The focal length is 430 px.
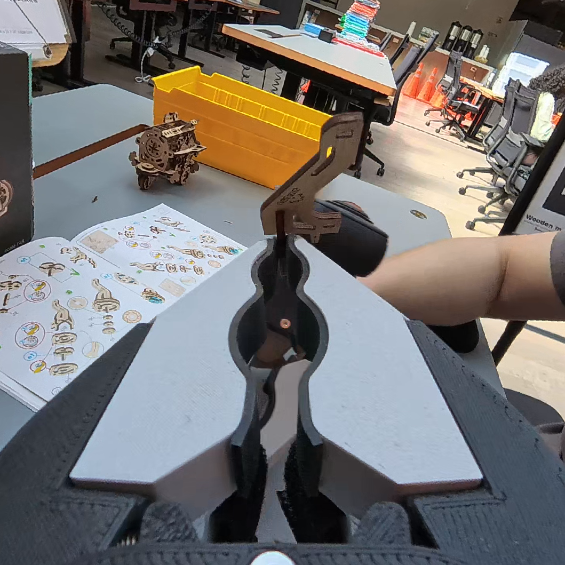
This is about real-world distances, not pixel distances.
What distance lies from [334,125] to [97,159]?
0.58 metres

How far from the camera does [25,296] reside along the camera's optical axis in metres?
0.34

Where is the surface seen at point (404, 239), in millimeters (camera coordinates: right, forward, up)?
(204, 715, 73)

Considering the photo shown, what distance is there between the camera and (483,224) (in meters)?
3.40

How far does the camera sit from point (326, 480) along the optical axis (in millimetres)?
72

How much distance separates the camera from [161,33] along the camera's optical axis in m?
4.09

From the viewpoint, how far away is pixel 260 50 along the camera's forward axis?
6.039 feet

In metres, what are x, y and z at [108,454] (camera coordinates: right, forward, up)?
(-0.028, 0.069, -0.027)

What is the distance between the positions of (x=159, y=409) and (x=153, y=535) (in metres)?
0.02

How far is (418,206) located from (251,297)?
83.7 centimetres

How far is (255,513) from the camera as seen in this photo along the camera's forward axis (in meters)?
0.26

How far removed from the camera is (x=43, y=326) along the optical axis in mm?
328

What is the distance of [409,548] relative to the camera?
0.05m

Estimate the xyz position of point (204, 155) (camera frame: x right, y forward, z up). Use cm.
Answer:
(-12.5, 69.4, 20.6)

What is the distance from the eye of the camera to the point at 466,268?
0.46 m
